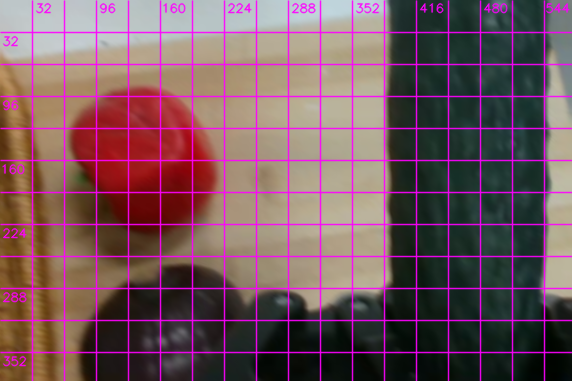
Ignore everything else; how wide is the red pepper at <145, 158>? 63 mm
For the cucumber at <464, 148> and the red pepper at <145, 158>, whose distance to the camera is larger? The red pepper
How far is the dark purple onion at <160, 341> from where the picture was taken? 296 mm
